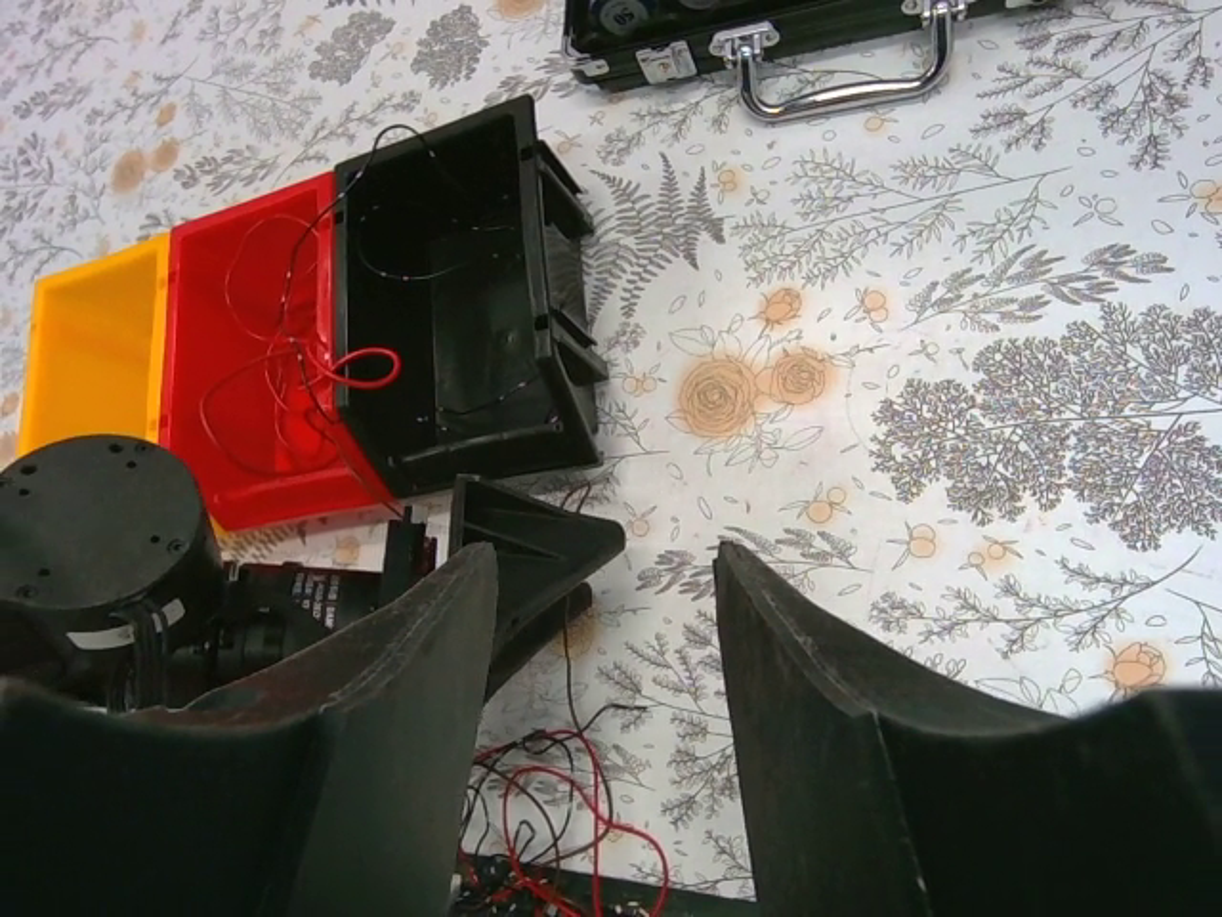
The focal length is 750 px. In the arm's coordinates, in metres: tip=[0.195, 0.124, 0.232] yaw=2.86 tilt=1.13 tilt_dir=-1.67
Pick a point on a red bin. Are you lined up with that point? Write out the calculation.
Red bin: pixel (252, 421)
Going straight down, the gripper lands at: (785, 607)
Error right in the picture: about -0.314 m
Error up in the picture: about 0.117 m
Picture right, in the arm's axes = (cos(yaw), sin(yaw)) = (cos(2.86), sin(2.86)) = (-0.961, 0.278)
Picture up, in the arm's axes = (-sin(yaw), cos(yaw)) = (-0.278, -0.961)
Move = error right * picture right + error up * picture up = -0.314 * (-0.961, 0.278) + 0.117 * (-0.278, -0.961) = (0.269, -0.200) m
New position = tip + move = (0.195, 0.124) + (0.269, -0.200) = (0.464, -0.076) m
Length of the move = sqrt(0.269^2 + (-0.200)^2) = 0.335 m
Lined up (within 0.02 m)? 0.335 >= 0.02, so no
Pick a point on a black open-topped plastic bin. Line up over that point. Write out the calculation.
Black open-topped plastic bin: pixel (461, 230)
Going straight down, the gripper lands at: (785, 607)
Error right in the picture: about -0.176 m
Error up in the picture: about 0.223 m
Picture right, in the arm's axes = (cos(yaw), sin(yaw)) = (cos(2.86), sin(2.86)) = (-0.961, 0.278)
Picture up, in the arm's axes = (-sin(yaw), cos(yaw)) = (-0.278, -0.961)
Move = error right * picture right + error up * picture up = -0.176 * (-0.961, 0.278) + 0.223 * (-0.278, -0.961) = (0.107, -0.263) m
New position = tip + move = (0.195, 0.124) + (0.107, -0.263) = (0.302, -0.139) m
Length of the move = sqrt(0.107^2 + (-0.263)^2) = 0.284 m
Lined up before moving (within 0.02 m)? 0.284 >= 0.02, so no
